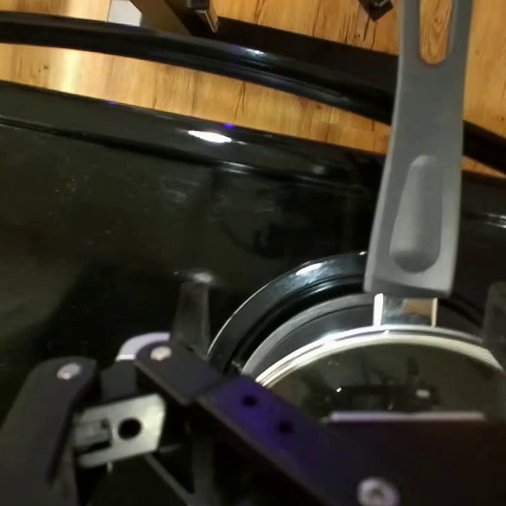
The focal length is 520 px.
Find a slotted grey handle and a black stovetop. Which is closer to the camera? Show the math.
Slotted grey handle: at (411, 258), depth ≈ 22.9 cm
Black stovetop: at (58, 202), depth ≈ 33.9 cm
Comparison: 22.9 < 33.9
Closer: slotted grey handle
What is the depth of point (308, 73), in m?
0.380
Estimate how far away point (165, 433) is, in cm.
11.6
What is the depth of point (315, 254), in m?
0.326
